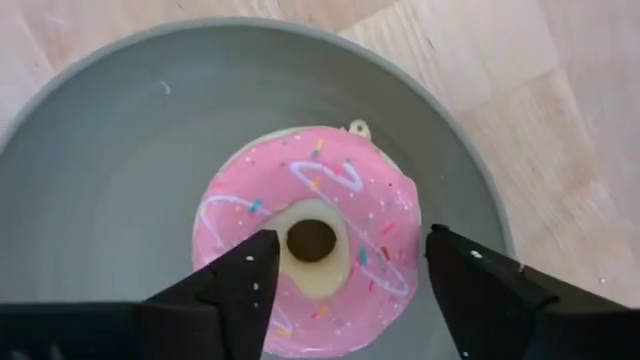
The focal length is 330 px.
Compared to the pink donut at x=311, y=240, how much farther from the lens is the spot at pixel x=424, y=236? -> 0.8 in
Range to the spot at pixel x=604, y=94? -> 5.0 in
For this image, determine the depth of the spot at pixel x=366, y=183. -> 3.9 in
how far away is the spot at pixel x=260, y=89 from the camera in this shot -> 5.0 in
In three-dimensional space, how far apart are the spot at pixel x=366, y=183 and the pink donut at x=311, y=240? -> 1.0 in
What distance separates the spot at pixel x=319, y=163 from the camera? -> 3.9 in
